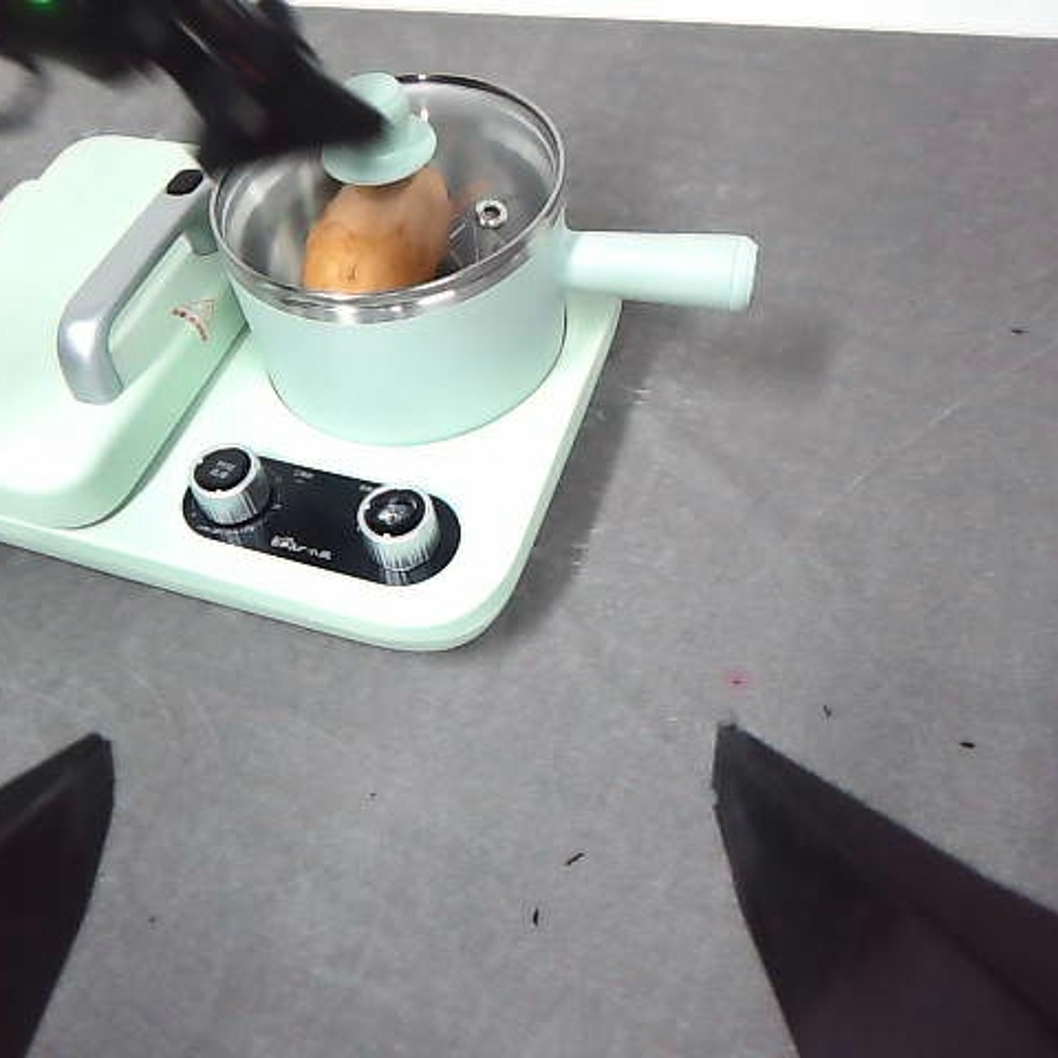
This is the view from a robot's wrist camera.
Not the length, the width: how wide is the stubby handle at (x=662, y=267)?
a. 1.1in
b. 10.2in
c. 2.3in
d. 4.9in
a
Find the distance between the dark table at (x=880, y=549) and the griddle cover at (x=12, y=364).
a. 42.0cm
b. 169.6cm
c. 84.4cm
a
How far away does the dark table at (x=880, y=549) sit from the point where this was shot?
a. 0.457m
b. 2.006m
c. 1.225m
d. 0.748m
a
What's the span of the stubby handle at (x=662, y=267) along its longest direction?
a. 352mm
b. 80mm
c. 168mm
b
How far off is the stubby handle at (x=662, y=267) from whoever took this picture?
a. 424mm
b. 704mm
a
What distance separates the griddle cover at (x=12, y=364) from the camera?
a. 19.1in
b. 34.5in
a
